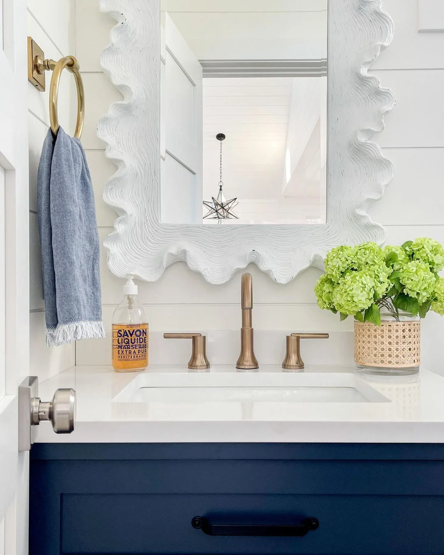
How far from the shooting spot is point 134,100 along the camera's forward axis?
1310 millimetres

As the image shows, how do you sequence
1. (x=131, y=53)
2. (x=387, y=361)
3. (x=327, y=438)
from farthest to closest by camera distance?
(x=131, y=53), (x=387, y=361), (x=327, y=438)

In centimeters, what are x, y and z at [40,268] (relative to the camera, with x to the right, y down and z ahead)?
(-38, -2, 102)

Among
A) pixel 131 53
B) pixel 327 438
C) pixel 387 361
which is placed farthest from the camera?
pixel 131 53

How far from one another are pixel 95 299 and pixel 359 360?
2.05ft

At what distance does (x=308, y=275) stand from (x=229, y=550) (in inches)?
30.0

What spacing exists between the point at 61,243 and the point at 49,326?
170 mm

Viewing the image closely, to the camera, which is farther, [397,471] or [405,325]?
[405,325]

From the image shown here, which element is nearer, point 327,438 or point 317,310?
point 327,438

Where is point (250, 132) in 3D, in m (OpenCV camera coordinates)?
(0.08, -0.39, 1.32)

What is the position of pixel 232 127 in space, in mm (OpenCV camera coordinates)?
(29, -404, 1321)

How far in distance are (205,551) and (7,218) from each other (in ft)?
1.82

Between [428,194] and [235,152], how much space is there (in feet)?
1.74

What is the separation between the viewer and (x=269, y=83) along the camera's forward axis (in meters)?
1.33

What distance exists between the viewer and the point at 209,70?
1.33 m

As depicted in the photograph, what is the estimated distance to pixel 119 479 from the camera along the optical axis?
29.2 inches

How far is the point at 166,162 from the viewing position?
133cm

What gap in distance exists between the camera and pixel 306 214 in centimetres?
132

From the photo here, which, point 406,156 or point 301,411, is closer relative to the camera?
point 301,411

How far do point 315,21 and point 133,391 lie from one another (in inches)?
42.5

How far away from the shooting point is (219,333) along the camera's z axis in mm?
1324

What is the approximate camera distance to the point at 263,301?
1334 mm

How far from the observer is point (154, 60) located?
1330 millimetres
